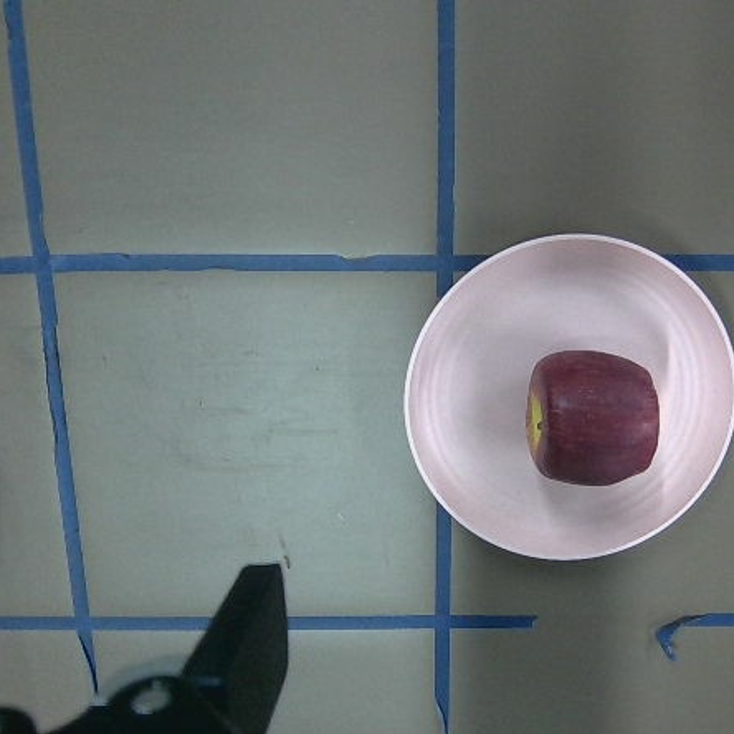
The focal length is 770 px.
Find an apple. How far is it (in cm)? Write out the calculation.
Position in the image: (591, 400)
Edge pixels: (592, 351), (592, 485)
Size in the image = 485 - 351 = 134 px
Physical size ≈ 7.3 cm
Depth = focal length · physical size / size in the image = 770 · 7.3 / 134 = 41.9 cm
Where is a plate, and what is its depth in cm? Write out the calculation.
Position in the image: (548, 296)
Edge pixels: (571, 235), (571, 557)
Size in the image = 557 - 235 = 322 px
Physical size ≈ 19.6 cm
Depth = focal length · physical size / size in the image = 770 · 19.6 / 322 = 46.9 cm
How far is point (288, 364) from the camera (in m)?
0.47
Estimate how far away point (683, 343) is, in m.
0.47
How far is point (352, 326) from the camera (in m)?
0.47
